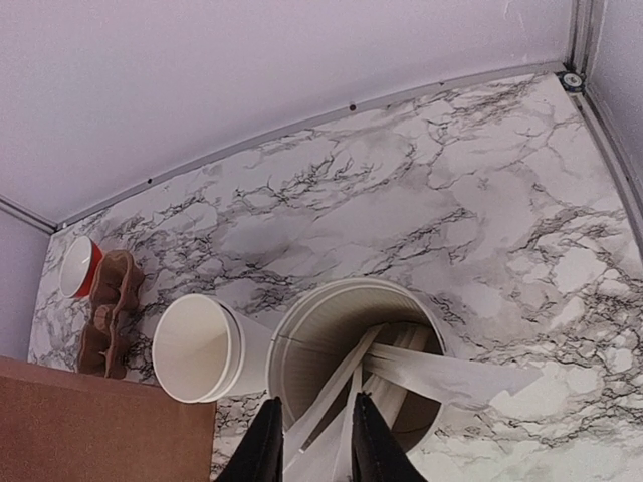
1. Work out how far the spot at [576, 265] is from the camera's viewpoint. Answer in millimetres.
262 mm
2. Tell me how far it is between the spot at [576, 265] and the spot at [274, 418]. Answer in millimetres.
317 mm
3. What distance is the spot at [274, 418] from the camera at (millimetres)?
81 mm
4. Which would the camera see as farther away: the spot at [108, 184] or the spot at [287, 59]?
the spot at [108, 184]
5. Say how much deeper the spot at [105, 79] sits than the spot at [576, 397]. Answer in millimetres.
182 mm
6. What's the distance to the spot at [570, 388] from the camera position (millimetres)?
226 mm
7. Could you work out the distance between the spot at [108, 184] and the spot at [287, 59] (millimetres)?
475 mm
